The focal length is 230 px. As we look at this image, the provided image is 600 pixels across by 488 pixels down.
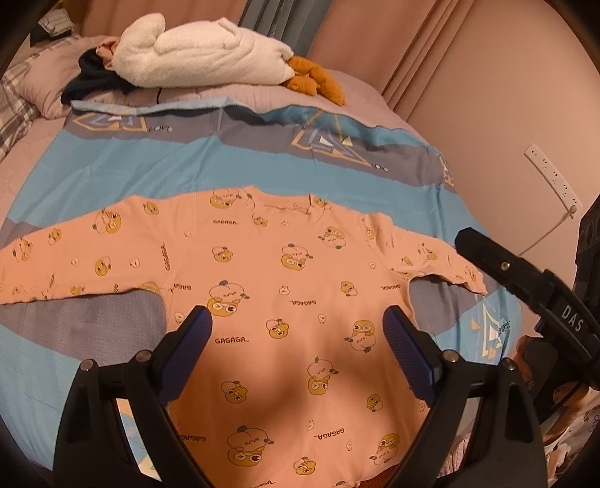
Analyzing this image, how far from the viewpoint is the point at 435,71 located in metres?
1.108

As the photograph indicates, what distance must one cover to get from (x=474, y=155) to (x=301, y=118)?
1.163 metres

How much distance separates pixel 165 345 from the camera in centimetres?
7.6

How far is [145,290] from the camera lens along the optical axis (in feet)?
0.704

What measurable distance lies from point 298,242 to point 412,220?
1.056 feet

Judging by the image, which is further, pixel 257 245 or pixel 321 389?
pixel 257 245

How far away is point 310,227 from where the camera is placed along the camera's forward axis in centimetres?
36.5

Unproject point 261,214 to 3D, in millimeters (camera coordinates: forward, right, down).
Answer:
(344, -59, -47)

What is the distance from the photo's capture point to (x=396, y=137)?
654 mm

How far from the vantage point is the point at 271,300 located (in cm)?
26.8

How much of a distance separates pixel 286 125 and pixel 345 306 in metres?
0.495

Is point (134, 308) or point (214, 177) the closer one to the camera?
point (134, 308)

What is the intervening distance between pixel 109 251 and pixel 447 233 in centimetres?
70.5

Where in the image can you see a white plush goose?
(203, 53)

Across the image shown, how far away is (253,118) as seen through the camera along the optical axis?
51.0 cm

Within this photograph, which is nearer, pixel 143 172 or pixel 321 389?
pixel 321 389

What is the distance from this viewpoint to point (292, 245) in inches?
13.00

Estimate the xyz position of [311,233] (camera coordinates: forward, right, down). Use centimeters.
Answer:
(35.8, 1.7, -2.0)
